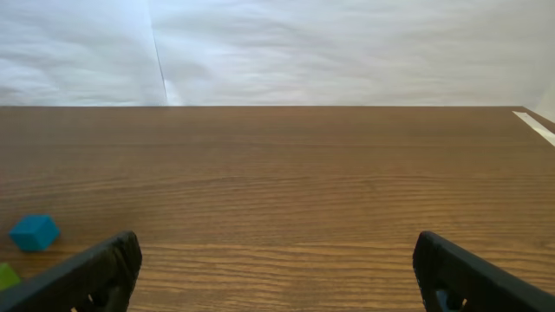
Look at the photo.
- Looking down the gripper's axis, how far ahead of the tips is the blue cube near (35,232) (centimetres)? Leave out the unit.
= 15
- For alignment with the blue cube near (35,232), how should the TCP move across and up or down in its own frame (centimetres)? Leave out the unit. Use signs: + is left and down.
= (25, 13)
